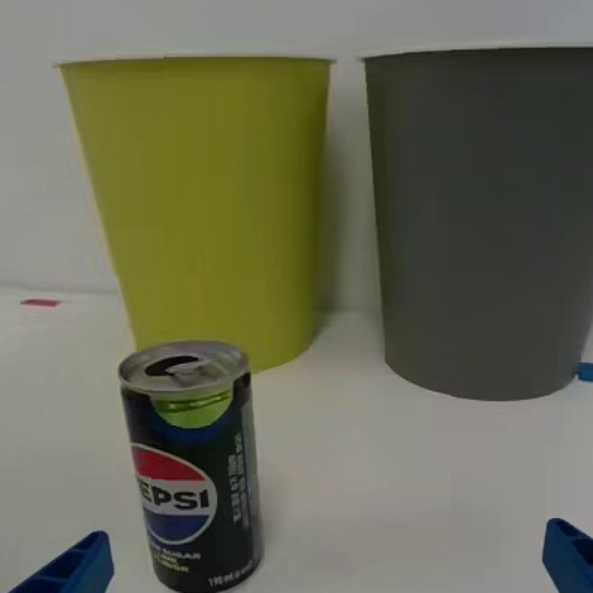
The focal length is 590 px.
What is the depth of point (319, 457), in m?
0.36
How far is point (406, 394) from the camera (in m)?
0.44
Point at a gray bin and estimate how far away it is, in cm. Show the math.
Position in the image: (499, 213)
Endpoints: (519, 48), (519, 397)
Span in pixels = 397 - 48 = 349 px
True span ≈ 22.5 cm
Depth = focal length · true span / span in pixels = 590 · 22.5 / 349 = 38.0 cm
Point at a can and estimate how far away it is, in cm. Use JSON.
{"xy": [189, 426], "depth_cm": 22.3}
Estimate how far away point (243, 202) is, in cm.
41.0
